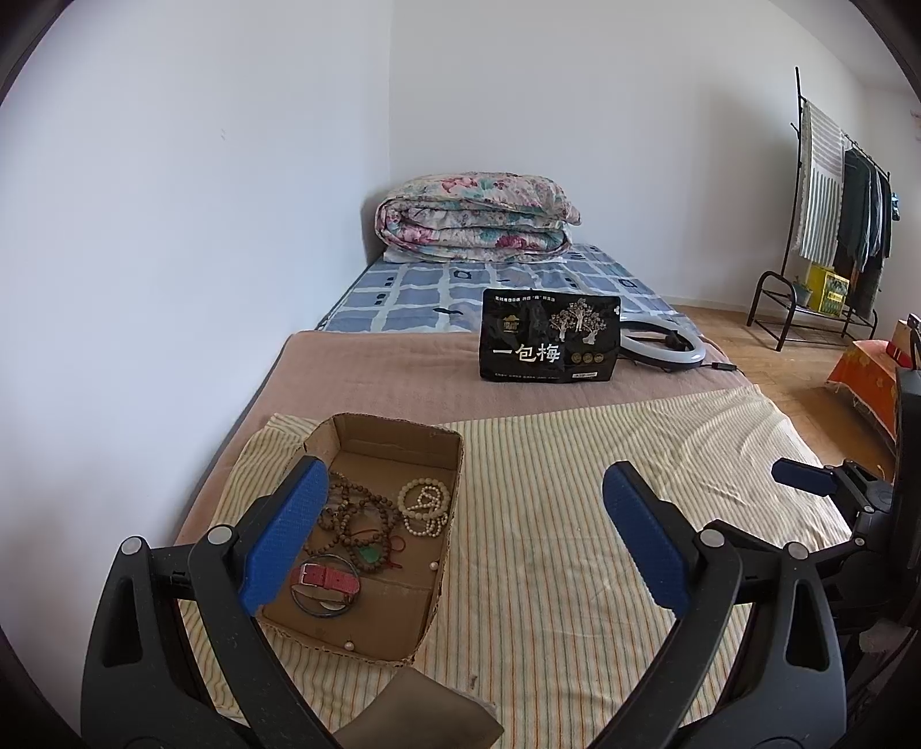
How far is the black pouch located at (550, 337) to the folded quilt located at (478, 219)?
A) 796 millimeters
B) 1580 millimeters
A
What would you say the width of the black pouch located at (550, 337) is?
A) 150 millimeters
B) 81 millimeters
A
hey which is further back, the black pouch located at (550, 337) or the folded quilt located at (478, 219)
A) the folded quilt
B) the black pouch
A
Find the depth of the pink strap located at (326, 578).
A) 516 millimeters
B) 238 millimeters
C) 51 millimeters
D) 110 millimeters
B
